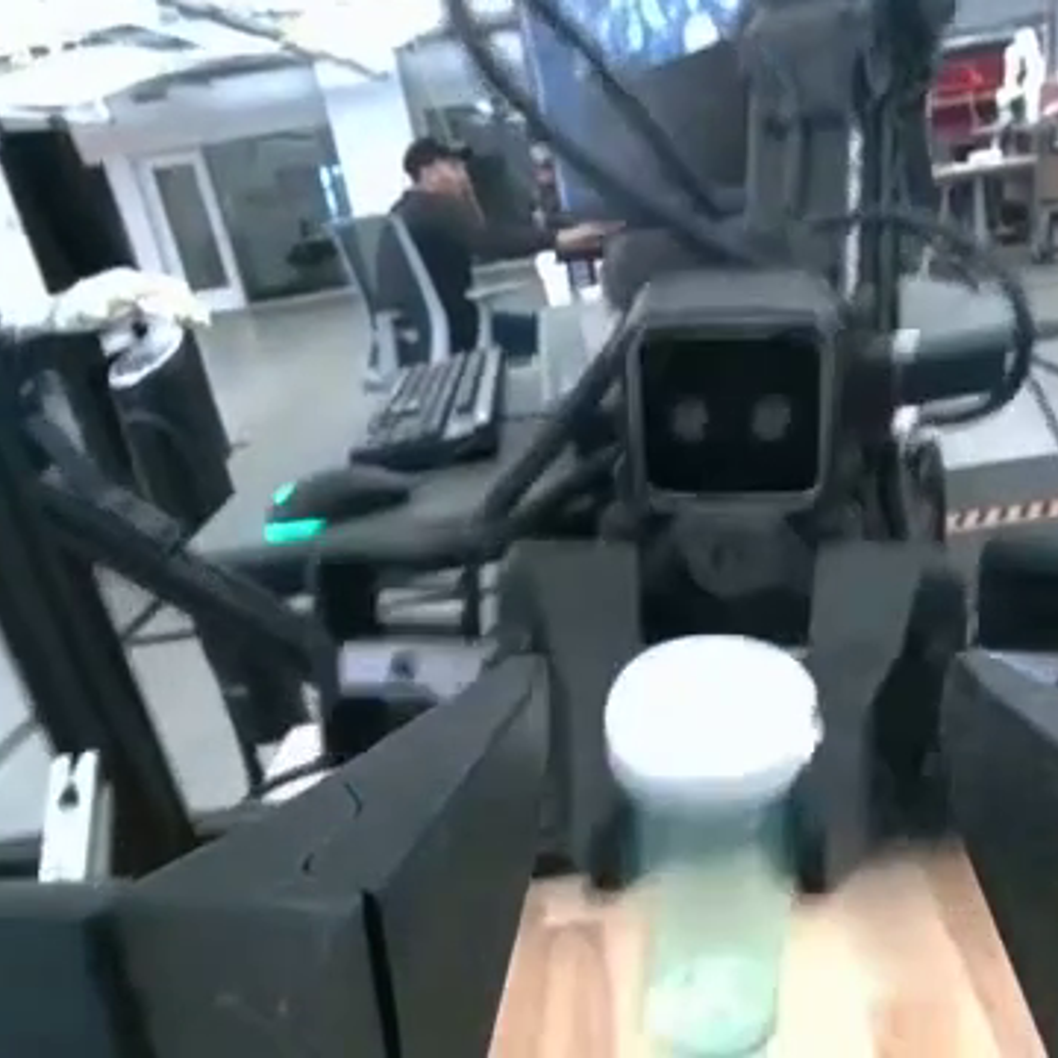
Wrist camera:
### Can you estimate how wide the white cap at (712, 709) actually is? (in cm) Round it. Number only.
3

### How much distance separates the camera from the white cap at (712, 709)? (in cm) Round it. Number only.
12

